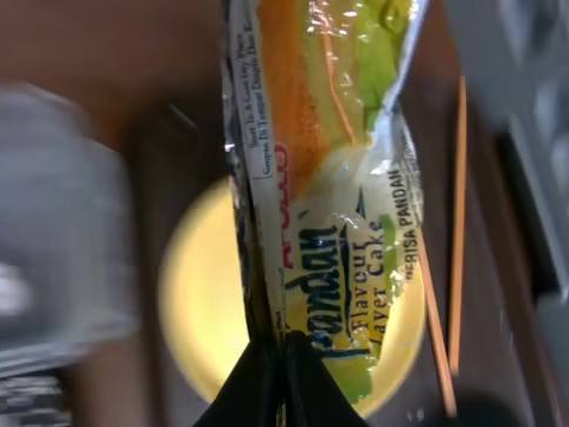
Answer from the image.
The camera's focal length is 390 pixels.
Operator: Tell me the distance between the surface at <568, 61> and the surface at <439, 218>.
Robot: 5.5 inches
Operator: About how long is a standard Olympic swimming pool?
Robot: An Olympic swimming pool is 50 metres long.
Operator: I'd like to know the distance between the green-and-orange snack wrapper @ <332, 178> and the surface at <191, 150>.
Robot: 8.9 inches
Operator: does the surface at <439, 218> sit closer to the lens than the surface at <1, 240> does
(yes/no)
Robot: no
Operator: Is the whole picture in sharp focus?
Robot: No, the background is blurry.
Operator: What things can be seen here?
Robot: A printed food wrapper, a round yellow object, thin orange-brown sticks, a clear or greyish item, a grey object and the dark gripper tips.
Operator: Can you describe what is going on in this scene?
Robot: A dark gripper at the bottom of the view is at the lower end of a crinkled, colourful food wrapper. Behind it, out of focus, are a round yellow object, thin orange-brown sticks, a clear or greyish item on the left and a grey object on the right, all over a dark brown background.
